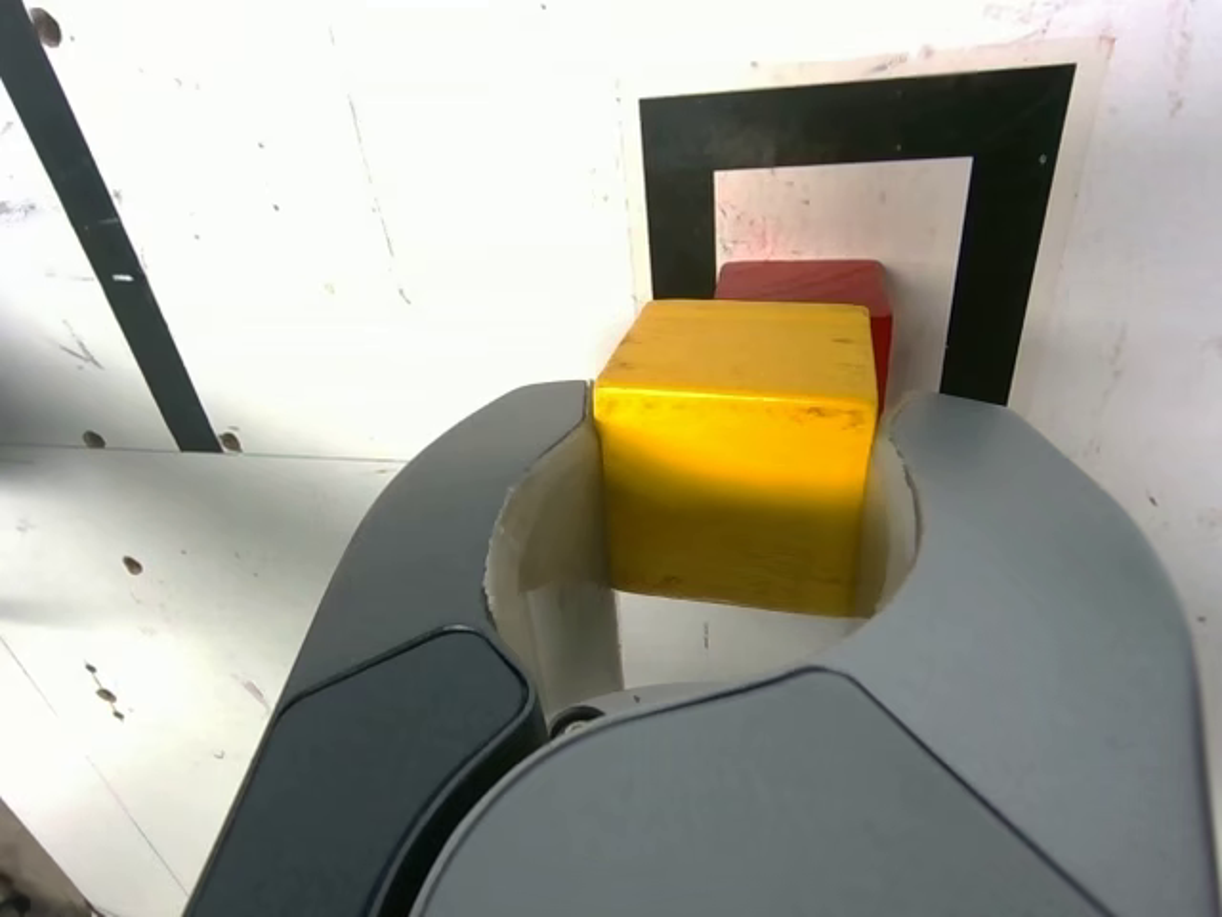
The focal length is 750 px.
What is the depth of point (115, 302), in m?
0.254
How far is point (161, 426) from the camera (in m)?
0.281
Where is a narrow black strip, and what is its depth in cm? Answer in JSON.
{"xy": [96, 230], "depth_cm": 24.0}
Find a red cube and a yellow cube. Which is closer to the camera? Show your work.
Red cube: pixel (812, 287), depth ≈ 18.2 cm
Yellow cube: pixel (743, 449), depth ≈ 10.6 cm
Comparison: 10.6 < 18.2
Answer: yellow cube
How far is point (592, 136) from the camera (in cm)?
19.2
